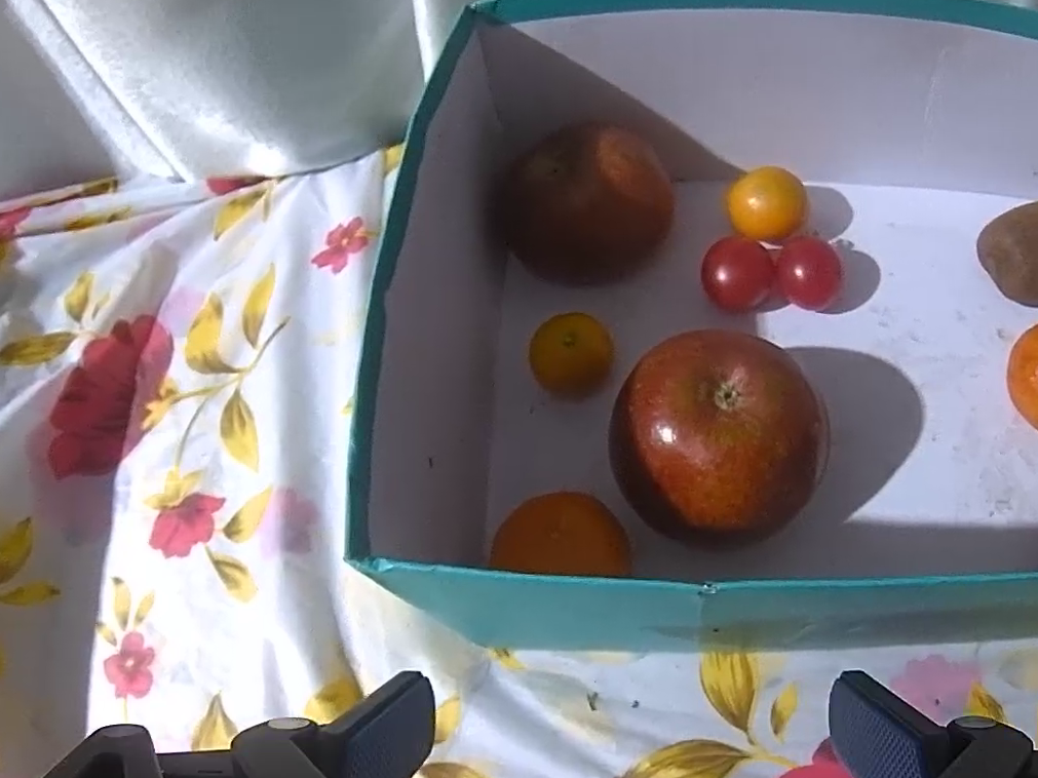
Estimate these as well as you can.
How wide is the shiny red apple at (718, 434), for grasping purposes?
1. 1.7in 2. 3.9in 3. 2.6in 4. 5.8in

3

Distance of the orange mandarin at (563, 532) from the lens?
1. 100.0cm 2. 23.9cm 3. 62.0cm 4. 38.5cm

2

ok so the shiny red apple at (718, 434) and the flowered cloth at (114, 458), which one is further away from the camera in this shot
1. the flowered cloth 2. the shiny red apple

1

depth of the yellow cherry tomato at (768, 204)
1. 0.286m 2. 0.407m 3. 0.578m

1

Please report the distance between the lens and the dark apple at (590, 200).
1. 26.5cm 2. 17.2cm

1

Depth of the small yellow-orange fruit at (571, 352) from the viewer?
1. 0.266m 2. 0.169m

1

